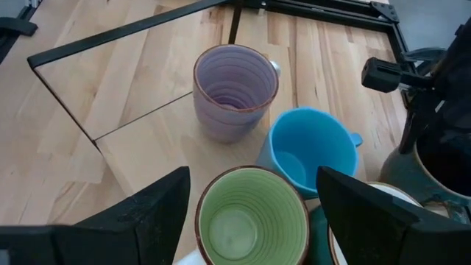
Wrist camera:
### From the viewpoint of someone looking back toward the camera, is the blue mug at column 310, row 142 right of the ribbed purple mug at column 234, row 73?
no

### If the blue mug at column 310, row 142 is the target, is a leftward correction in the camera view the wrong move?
yes

